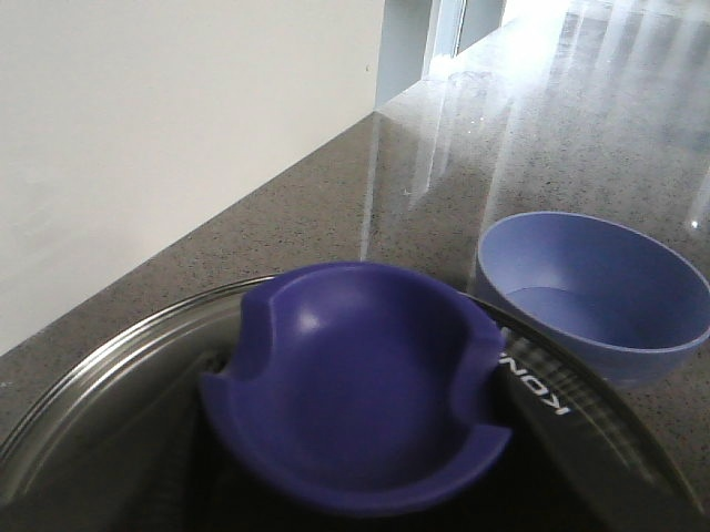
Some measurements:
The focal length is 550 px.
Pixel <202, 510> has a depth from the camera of 10.3 centimetres.
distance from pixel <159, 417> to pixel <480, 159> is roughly 59.0 centimetres
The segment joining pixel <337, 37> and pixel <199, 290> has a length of 33.9 centimetres.
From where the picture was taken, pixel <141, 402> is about 8.9 centimetres away.
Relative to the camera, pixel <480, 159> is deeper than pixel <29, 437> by 49.2 centimetres.
